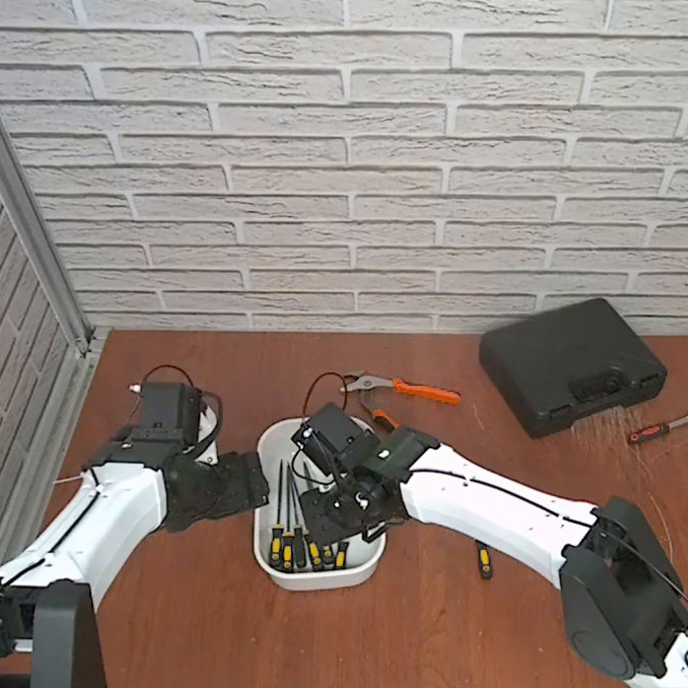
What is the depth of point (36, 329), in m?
1.142
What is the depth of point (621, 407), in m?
1.134
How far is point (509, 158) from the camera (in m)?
1.024
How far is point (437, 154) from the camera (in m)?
1.020
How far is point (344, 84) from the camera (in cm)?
94.0
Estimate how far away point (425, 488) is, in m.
0.674
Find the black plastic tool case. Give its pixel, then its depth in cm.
(555, 369), 113.2 cm
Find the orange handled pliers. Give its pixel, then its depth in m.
(365, 381), 1.161 m
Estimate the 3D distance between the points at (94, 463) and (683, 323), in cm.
98.7
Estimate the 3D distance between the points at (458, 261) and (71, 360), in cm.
67.8
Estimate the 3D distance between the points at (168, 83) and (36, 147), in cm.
22.1
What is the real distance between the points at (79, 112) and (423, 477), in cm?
69.5
